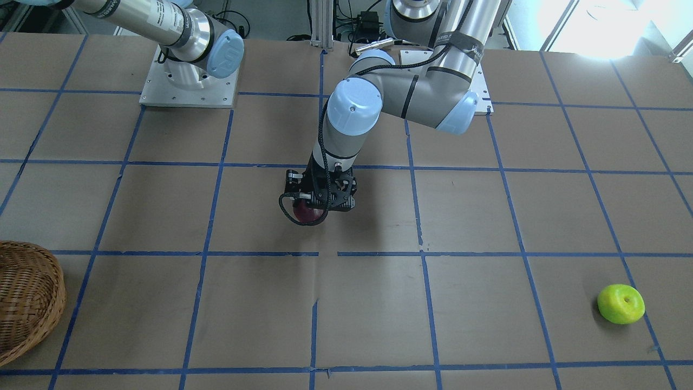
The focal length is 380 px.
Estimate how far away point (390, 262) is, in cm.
85.1
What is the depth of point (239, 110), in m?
1.047
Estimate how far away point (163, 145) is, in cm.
98.5
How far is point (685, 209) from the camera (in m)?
0.957
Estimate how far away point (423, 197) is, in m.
0.941
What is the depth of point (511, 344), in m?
0.775
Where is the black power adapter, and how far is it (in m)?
(366, 24), 2.231 m
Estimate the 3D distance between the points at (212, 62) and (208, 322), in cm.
57.1
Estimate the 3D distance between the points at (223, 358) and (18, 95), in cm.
94.2
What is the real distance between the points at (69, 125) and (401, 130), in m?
0.888
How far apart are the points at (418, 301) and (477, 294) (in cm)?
13.3
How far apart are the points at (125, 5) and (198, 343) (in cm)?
63.8
